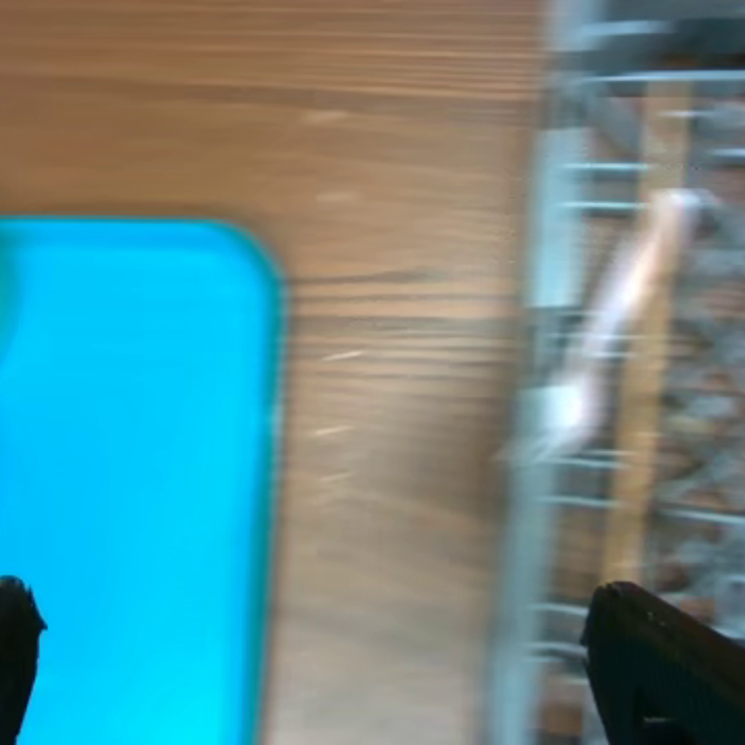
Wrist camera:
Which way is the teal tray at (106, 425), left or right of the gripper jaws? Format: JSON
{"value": "left"}
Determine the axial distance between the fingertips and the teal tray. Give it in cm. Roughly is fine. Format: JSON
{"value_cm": 28}
